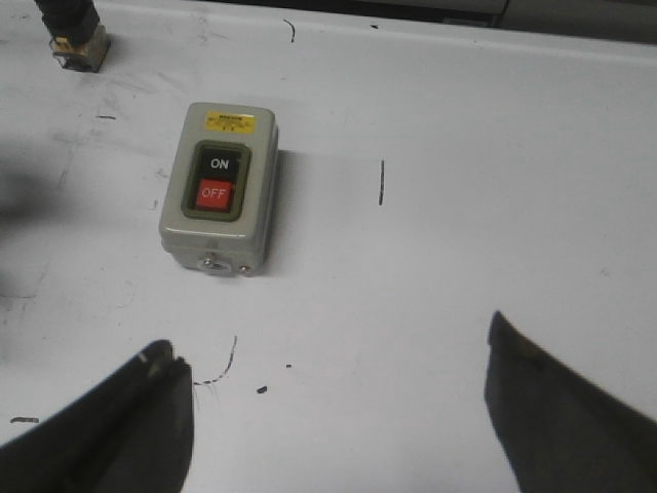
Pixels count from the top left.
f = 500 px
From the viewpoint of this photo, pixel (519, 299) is 32.6 cm away.
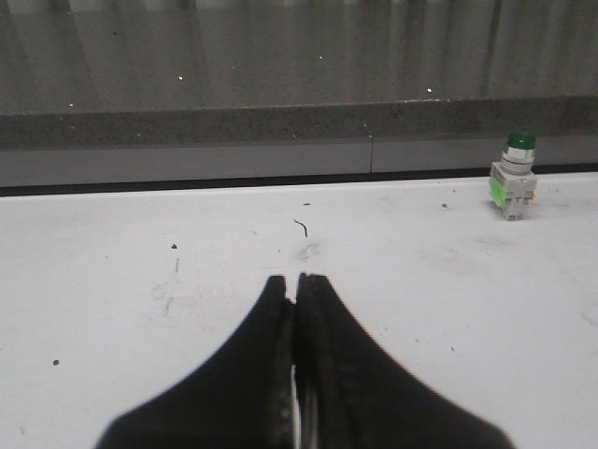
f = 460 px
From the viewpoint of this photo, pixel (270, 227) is 46.2 cm away.
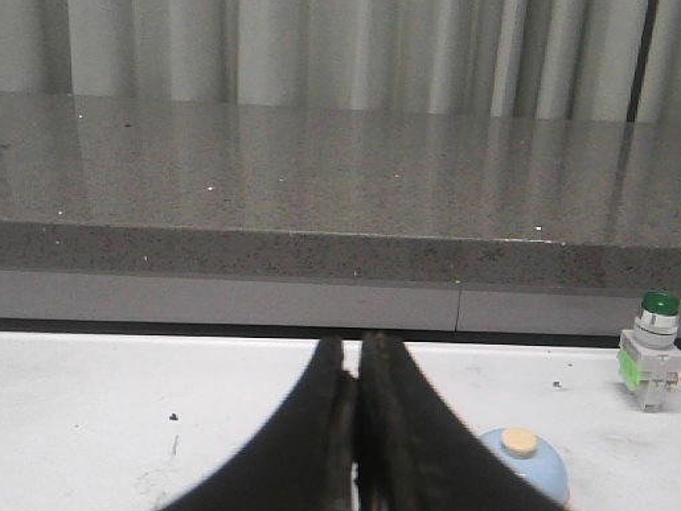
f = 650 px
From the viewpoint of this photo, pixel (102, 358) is 51.2 cm away.
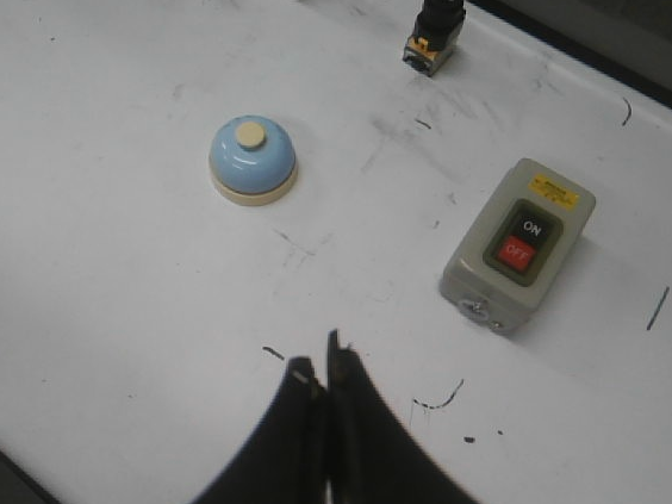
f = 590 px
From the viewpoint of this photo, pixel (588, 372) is 38.6 cm away.
